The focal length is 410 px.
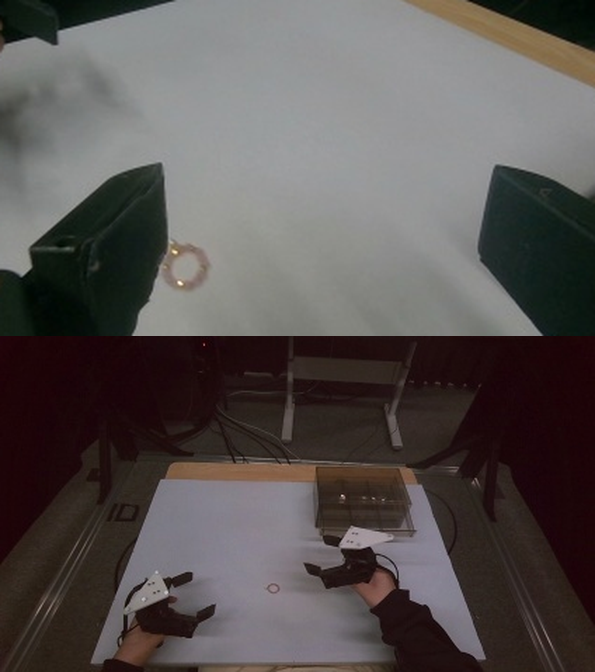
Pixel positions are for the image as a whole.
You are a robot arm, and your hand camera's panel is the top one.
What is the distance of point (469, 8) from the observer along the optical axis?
1.615ft

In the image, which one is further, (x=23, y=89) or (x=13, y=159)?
(x=23, y=89)

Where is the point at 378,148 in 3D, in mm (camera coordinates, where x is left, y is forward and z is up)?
(-57, 293, 14)

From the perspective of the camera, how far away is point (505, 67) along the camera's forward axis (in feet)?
1.187

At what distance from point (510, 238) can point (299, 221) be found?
0.165 meters

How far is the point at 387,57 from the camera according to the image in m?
0.380

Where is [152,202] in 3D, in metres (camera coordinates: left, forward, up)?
(0.030, 0.083, -0.007)

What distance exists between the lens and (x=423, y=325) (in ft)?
0.660

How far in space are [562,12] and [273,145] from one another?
58.74 inches

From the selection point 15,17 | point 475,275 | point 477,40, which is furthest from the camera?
point 477,40

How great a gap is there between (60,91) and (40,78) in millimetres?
38

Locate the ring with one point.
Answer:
(183,268)

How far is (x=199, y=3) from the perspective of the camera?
0.483m

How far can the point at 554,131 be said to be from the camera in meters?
0.299

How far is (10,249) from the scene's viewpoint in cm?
23.5

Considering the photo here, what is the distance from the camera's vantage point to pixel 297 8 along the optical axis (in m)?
0.461

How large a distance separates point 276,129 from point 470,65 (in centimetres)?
18.8

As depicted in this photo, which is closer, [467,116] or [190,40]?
[467,116]
